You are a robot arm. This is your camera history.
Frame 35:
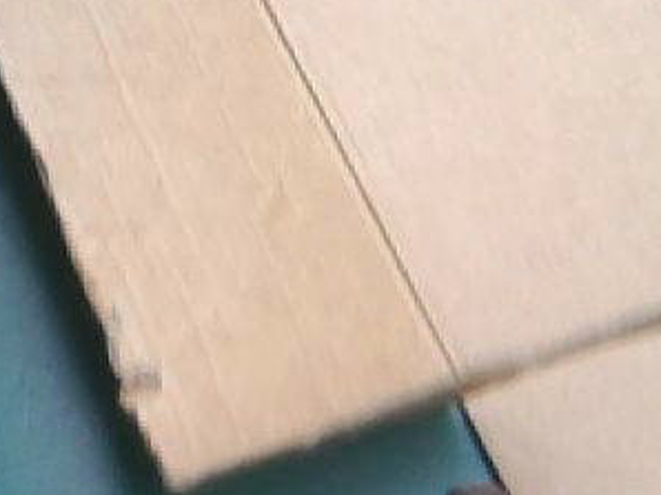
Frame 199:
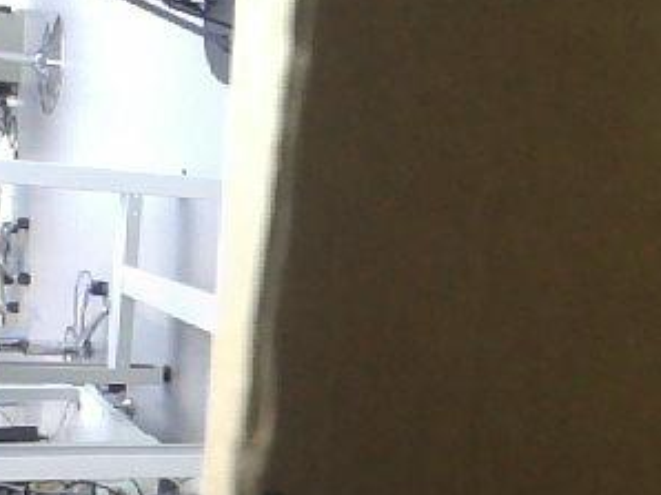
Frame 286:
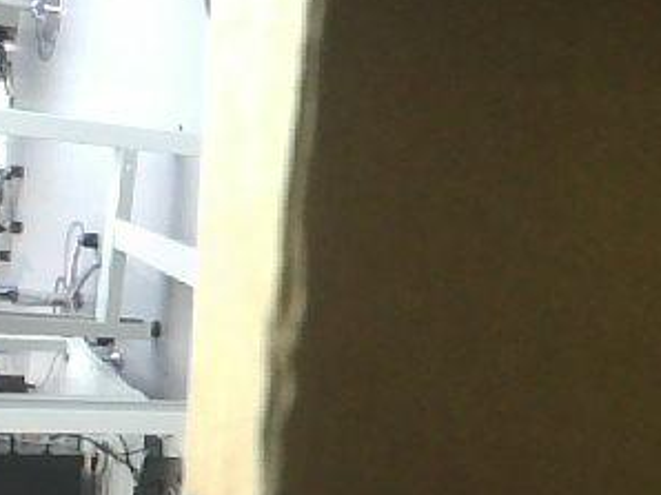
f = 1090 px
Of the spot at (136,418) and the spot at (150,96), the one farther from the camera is the spot at (150,96).
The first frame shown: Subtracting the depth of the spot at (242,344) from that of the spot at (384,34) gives 72 mm.
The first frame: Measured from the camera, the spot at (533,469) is 277 mm away.
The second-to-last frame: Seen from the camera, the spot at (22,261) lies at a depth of 5482 mm.
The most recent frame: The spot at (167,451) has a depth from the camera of 3301 mm.
